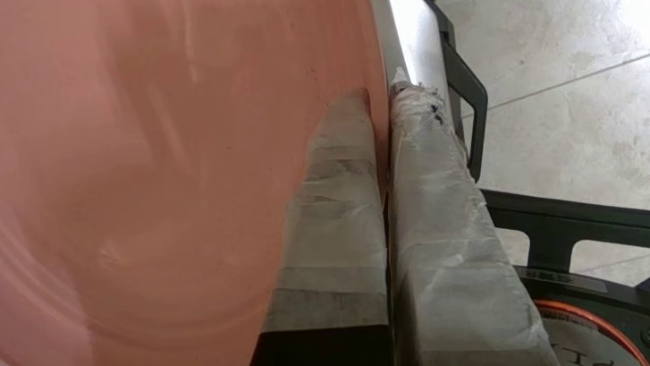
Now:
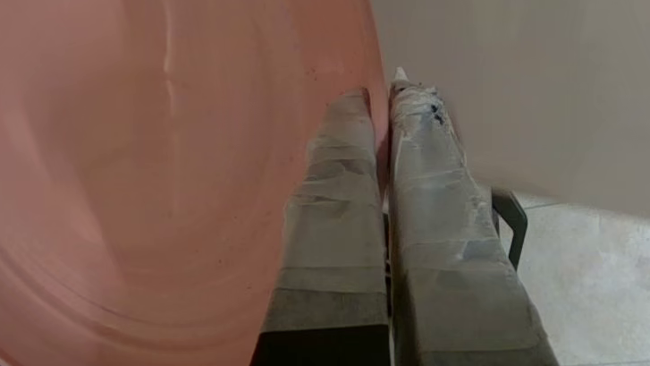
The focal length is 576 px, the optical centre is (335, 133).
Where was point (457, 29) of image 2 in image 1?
out of view
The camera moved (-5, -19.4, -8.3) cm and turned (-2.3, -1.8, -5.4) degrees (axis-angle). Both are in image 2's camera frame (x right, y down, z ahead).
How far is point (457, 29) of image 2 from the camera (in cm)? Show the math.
In image 1: out of view, so can't triangulate
Depth by eye ≈ 18.5 cm
